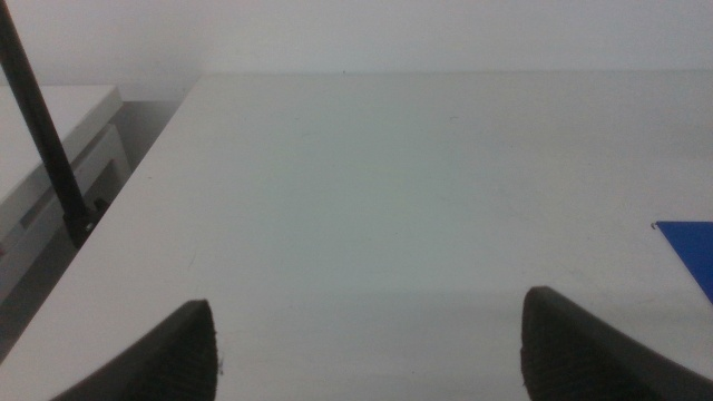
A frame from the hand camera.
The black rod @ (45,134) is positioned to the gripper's left.
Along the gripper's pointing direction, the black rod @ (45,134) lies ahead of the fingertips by 29.5 cm.
